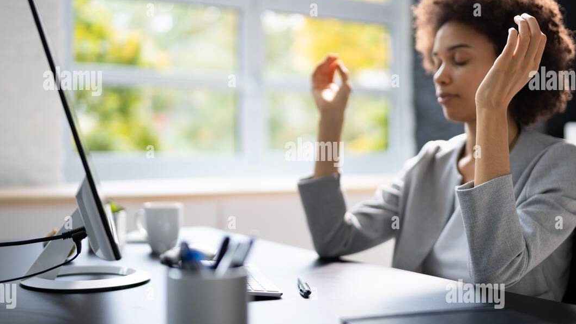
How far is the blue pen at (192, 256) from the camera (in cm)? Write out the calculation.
Opposite edges: (186, 241), (186, 270)
Actual size across the line of sight ≈ 2.9 cm
Size in pixels = 270 - 241 = 29 px
Focal length ≈ 630 px
Depth = focal length * actual size / size in pixels = 630 * 2.9 / 29 = 63.0 cm
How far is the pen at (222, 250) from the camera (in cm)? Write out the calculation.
Opposite edges: (228, 235), (215, 268)
Actual size across the line of sight ≈ 3.9 cm
Size in pixels = sqrt((228 - 215)^2 + (268 - 235)^2) = 35 px
Depth = focal length * actual size / size in pixels = 630 * 3.9 / 35 = 70.2 cm
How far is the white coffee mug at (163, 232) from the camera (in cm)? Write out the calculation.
Opposite edges: (158, 202), (158, 256)
Actual size across the line of sight ≈ 13.4 cm
Size in pixels = 256 - 202 = 54 px
Depth = focal length * actual size / size in pixels = 630 * 13.4 / 54 = 156.3 cm
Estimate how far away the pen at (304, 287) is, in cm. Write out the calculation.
Opposite edges: (300, 278), (307, 299)
Actual size across the line of sight ≈ 3.7 cm
Size in pixels = sqrt((307 - 300)^2 + (299 - 278)^2) = 22 px
Depth = focal length * actual size / size in pixels = 630 * 3.7 / 22 = 106.0 cm
